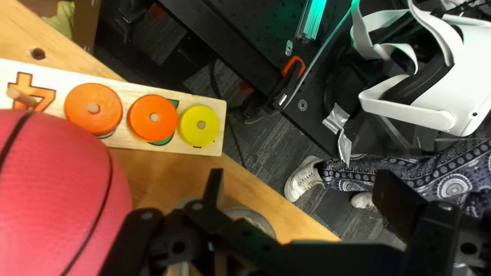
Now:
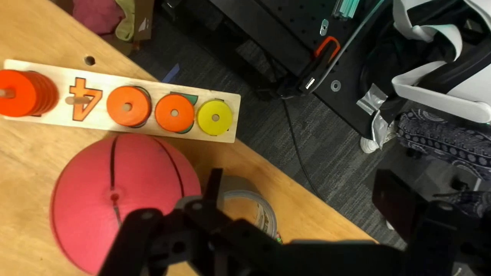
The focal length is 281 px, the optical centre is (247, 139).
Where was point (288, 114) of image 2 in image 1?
[239, 147]
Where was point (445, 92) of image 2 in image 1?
[409, 104]
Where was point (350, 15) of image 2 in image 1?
[313, 36]
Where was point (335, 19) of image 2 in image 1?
[298, 41]
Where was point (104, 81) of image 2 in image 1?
[58, 79]
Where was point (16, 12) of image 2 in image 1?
out of view
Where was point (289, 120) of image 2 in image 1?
[240, 154]
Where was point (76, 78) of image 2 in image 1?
[18, 73]
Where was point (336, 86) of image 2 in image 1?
[303, 105]
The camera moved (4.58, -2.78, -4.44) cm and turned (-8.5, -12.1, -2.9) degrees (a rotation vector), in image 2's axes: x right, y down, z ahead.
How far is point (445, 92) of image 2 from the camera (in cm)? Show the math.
In image 1: (409, 104)
Lens distortion: small
Without the rotation = (409, 104) rotated by (8.5, 12.1, 2.9) degrees = (511, 62)
Parallax in x = 511 - 445 = 66 px
Pixels from centre = 511 - 247 = 264 px
Depth = (focal length * move right - pixels from centre * move ahead) / parallax = (281 * 4.58 - 264 * (-4.44)) / 66 = (1286.98 - (-1172.16)) / 66 = 2459.14 / 66 = 37.3 cm
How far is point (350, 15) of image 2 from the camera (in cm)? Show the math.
In image 1: (313, 36)
Lens distortion: small
Without the rotation = (313, 36) rotated by (8.5, 12.1, 2.9) degrees = (395, -20)
Parallax in x = 395 - 350 = 45 px
Pixels from centre = 395 - 247 = 148 px
Depth = (focal length * move right - pixels from centre * move ahead) / parallax = (281 * 4.58 - 148 * (-4.44)) / 45 = (1286.98 - (-657.12)) / 45 = 1944.1 / 45 = 43.2 cm
